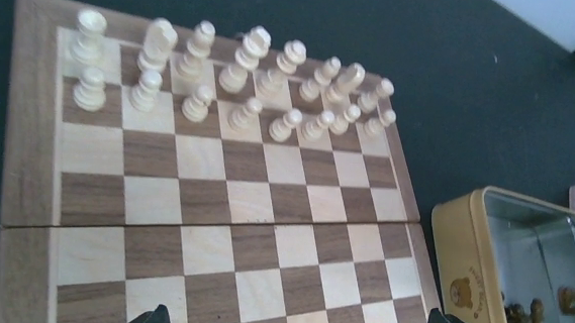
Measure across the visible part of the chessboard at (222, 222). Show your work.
Actual span ≈ 28.6 cm
Opposite edges: (1, 206), (422, 237)
Apparent span = √((422 − 1)² + (237 − 206)²) = 422 px
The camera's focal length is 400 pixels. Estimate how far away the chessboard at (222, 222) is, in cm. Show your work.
Depth = focal length × actual span / apparent span = 400 × 28.6 / 422 = 27.1 cm
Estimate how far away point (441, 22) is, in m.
0.529
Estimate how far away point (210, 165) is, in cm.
25.2
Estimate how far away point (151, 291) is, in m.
0.210
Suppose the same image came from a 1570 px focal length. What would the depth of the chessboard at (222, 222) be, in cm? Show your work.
Depth = focal length × actual span / apparent span = 1570 × 28.6 / 422 = 106.4 cm
